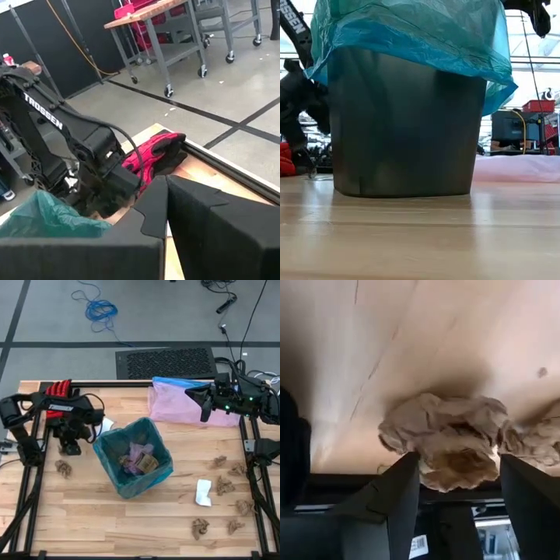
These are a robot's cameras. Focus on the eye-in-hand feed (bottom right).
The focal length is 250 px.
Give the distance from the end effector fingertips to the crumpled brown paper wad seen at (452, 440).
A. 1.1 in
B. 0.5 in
B.
